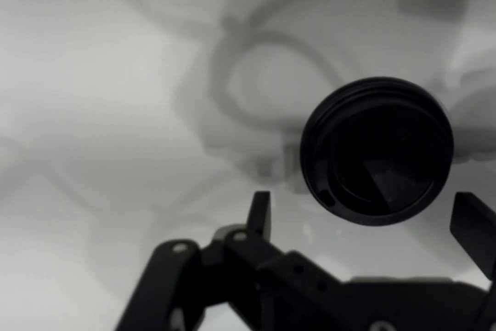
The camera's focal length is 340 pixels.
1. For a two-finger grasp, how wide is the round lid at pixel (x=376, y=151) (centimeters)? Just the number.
6.9
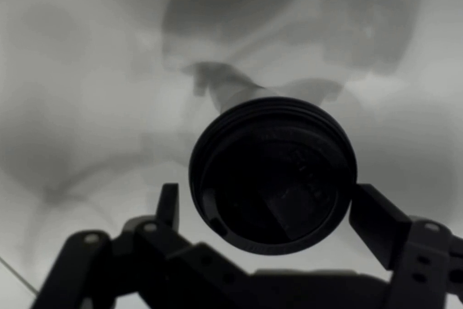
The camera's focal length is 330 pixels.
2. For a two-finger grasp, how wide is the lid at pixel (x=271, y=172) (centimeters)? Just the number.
7.8
